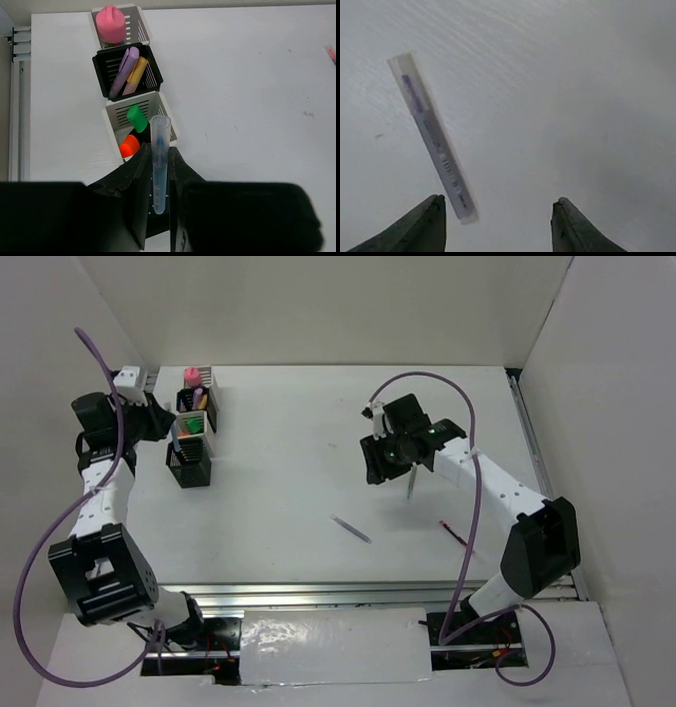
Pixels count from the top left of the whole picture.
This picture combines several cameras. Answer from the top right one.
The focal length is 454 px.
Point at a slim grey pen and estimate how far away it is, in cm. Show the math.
Location: (433, 138)
Edge pixels: (398, 55), (472, 221)
Span in the image = sqrt((472 - 398)^2 + (221 - 55)^2) = 182 px
Physical span: about 12.0 cm
Distance = focal length * physical span / span in the image = 454 * 12.0 / 182 = 29.9 cm
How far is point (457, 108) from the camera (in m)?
0.288
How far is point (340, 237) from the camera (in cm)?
34.0
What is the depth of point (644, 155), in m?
0.272
